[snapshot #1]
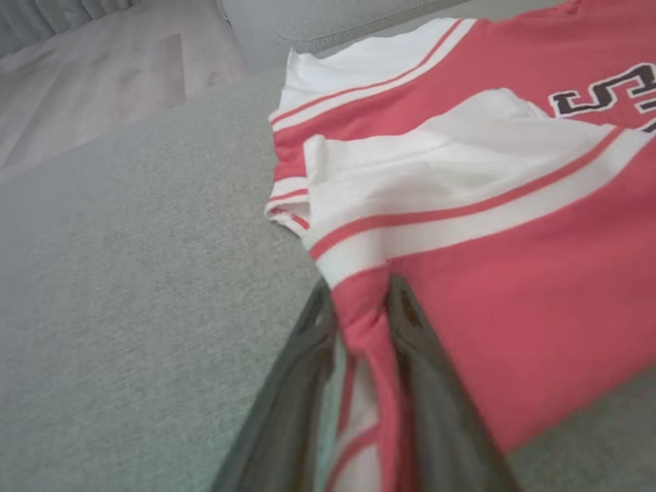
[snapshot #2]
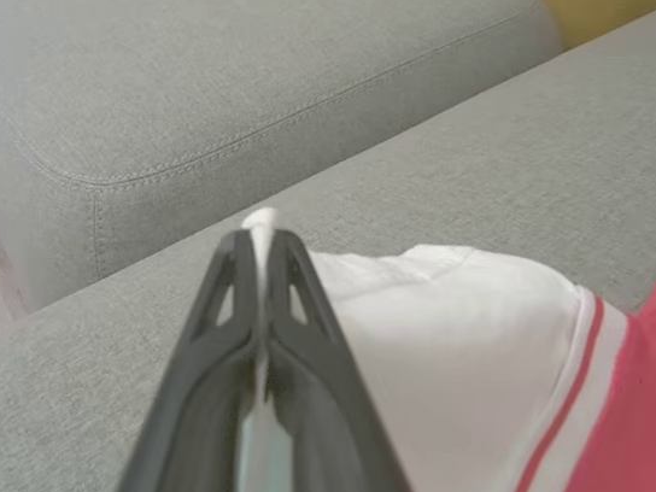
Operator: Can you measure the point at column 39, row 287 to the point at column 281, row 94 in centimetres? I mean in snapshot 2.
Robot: 24.1 centimetres
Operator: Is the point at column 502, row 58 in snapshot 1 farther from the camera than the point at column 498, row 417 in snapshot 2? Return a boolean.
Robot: true
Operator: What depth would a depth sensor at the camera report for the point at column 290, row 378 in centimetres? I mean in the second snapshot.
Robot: 7.9 centimetres
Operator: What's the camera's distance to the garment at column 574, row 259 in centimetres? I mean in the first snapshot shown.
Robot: 10.8 centimetres
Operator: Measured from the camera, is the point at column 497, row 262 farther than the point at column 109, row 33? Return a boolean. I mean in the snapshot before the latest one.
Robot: false
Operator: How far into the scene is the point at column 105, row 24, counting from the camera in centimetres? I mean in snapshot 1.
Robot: 251.9 centimetres
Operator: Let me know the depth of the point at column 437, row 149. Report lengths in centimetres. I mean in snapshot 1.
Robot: 15.1 centimetres
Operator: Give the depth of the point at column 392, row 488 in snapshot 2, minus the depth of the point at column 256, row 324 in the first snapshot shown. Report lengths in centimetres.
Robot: -7.1 centimetres
